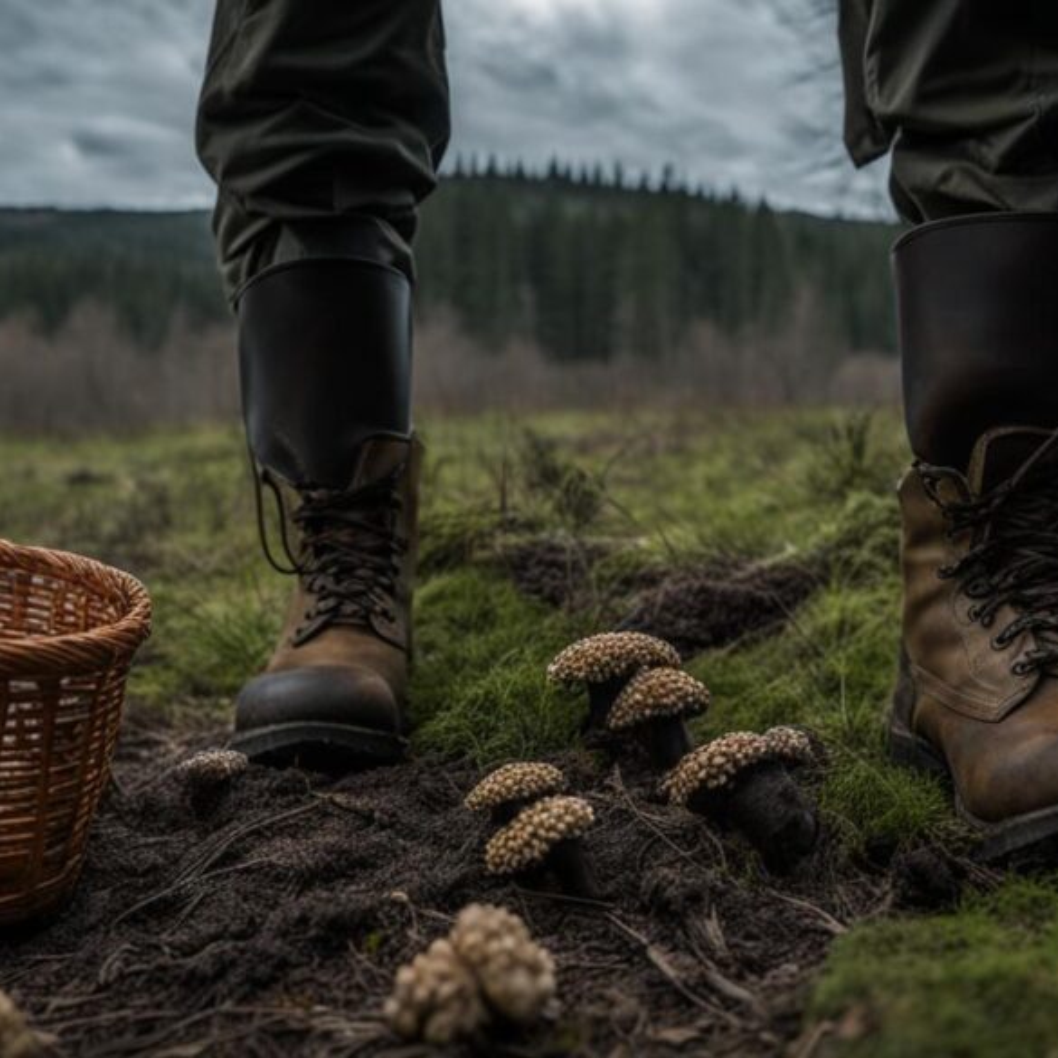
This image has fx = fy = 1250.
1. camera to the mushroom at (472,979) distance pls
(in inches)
approximately 17.1 inches
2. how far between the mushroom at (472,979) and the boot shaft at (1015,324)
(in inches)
approximately 15.1 inches
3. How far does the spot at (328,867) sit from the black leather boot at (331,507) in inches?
approximately 10.8 inches
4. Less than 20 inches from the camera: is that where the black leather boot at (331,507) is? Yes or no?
no
